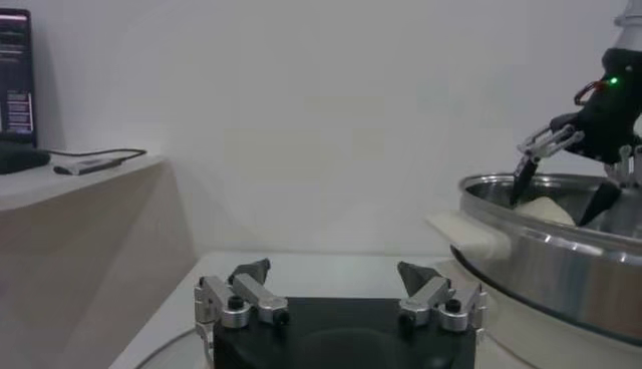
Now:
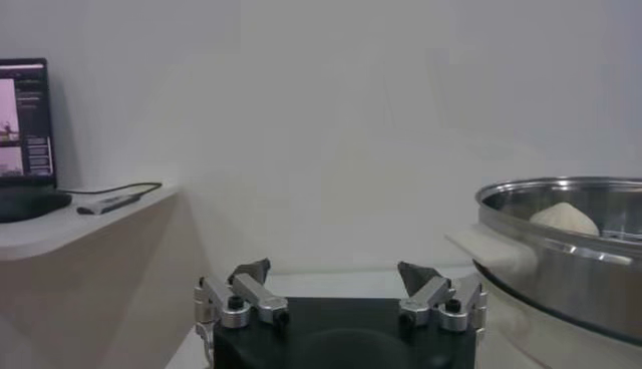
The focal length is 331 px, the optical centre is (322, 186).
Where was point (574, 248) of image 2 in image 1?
[549, 237]
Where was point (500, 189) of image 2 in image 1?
[484, 179]
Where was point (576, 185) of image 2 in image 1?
[558, 181]
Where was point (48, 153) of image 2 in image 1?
[29, 111]
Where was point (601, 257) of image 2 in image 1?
[574, 247]
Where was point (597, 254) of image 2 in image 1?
[570, 244]
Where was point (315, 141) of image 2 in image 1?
[306, 120]
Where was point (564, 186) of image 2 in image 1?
[546, 181]
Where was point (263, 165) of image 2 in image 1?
[252, 141]
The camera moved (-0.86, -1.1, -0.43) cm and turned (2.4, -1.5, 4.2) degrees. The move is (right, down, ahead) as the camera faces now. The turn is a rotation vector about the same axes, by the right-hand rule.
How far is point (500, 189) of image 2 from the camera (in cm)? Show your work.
Same point in image 1: (484, 179)
Lens distortion: small
With the camera's turn undone = (484, 179) rotated by (-2.4, 1.5, -4.2) degrees = (494, 181)
Shift in y = 181 - 189 = -8 px, too small to triangulate
Depth by eye ≈ 42.6 cm
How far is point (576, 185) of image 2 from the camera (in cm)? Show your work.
Same point in image 1: (558, 181)
Lens distortion: small
With the camera's turn undone = (558, 181) rotated by (-2.4, 1.5, -4.2) degrees = (571, 177)
Shift in y = 177 - 185 = -8 px, too small to triangulate
Depth by eye ≈ 42.8 cm
